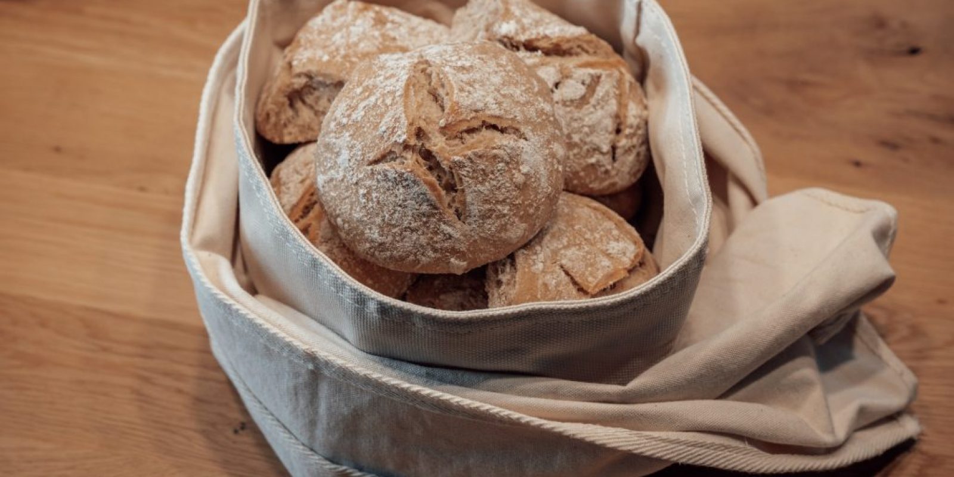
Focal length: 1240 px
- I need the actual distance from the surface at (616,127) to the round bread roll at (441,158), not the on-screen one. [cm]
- around 10.1 centimetres
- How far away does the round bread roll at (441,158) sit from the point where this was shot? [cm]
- around 48.2 centimetres
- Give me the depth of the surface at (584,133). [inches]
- around 21.3 inches
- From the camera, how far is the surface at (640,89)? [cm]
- around 57.0 centimetres
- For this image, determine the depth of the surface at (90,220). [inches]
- around 25.2 inches
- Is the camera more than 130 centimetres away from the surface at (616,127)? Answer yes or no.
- no
